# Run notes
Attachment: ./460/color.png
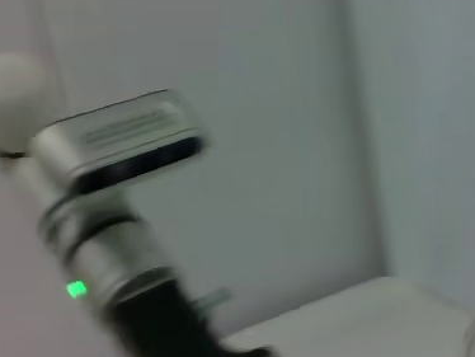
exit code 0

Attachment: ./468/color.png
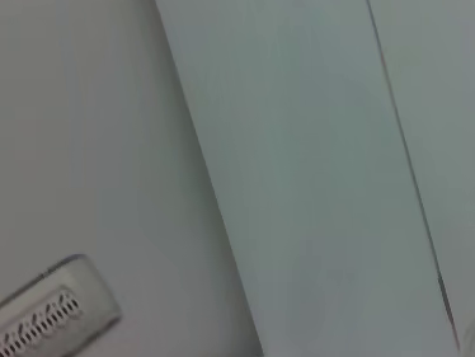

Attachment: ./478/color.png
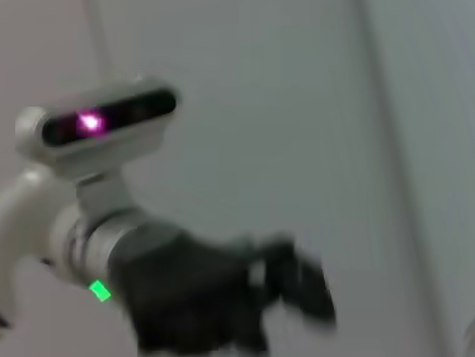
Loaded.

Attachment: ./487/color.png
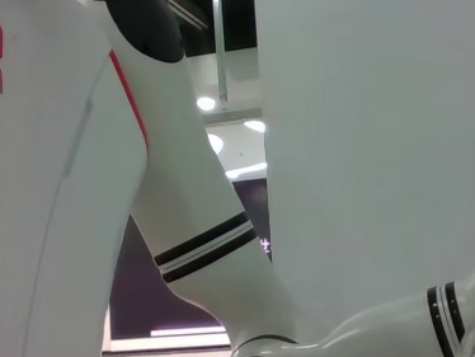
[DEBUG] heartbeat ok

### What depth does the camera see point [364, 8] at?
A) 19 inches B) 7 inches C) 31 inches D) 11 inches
C

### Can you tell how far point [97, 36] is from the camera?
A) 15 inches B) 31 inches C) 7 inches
A

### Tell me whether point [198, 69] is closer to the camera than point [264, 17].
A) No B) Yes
A

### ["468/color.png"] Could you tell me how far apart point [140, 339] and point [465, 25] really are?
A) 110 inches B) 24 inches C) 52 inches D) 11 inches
B

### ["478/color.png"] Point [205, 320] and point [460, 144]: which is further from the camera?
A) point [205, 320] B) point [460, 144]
B

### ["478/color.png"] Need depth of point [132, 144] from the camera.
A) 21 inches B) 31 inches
A

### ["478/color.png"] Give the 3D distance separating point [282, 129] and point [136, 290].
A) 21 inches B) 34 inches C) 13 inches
A

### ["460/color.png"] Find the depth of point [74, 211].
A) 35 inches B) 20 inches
B

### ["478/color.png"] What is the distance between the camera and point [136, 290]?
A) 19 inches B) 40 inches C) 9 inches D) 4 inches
A

